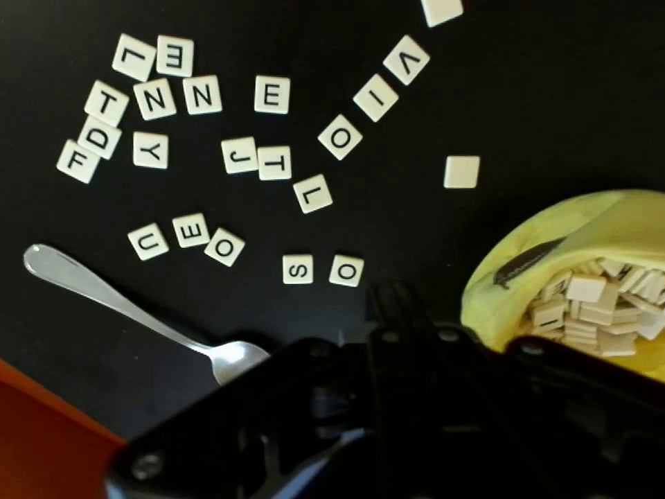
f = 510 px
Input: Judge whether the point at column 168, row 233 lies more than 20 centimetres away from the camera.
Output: Yes
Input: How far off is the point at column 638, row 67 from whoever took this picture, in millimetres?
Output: 294
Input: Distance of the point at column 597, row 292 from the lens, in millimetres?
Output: 294
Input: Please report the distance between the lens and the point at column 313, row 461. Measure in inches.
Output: 4.5
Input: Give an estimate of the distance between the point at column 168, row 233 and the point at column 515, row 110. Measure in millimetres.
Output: 215
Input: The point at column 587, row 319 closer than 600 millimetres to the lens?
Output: Yes
